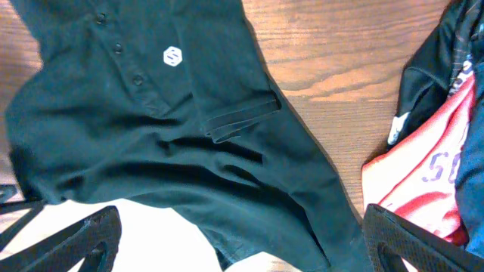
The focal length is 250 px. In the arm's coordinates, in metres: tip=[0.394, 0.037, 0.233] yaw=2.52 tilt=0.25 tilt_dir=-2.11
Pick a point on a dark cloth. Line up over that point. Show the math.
Dark cloth: pixel (180, 136)
Where the gripper would land: (244, 128)
Offset right in the picture ≈ -0.089 m
Offset up in the picture ≈ -0.013 m
Picture right, in the arm's axes = (cos(yaw), sin(yaw)) = (cos(2.52), sin(2.52)) = (-0.813, 0.582)
Picture up, in the arm's axes = (-sin(yaw), cos(yaw)) = (-0.582, -0.813)
Move = offset right × picture right + offset up × picture up = -0.089 × (-0.813, 0.582) + (-0.013) × (-0.582, -0.813) = (0.080, -0.041) m
Goal = tip + move = (0.394, 0.037) + (0.080, -0.041) = (0.474, -0.004) m
Length of the move = √(0.080² + (-0.041)²) = 0.090 m
Lined up before moving (within 0.02 m)? 0.090 ≥ 0.02, so no
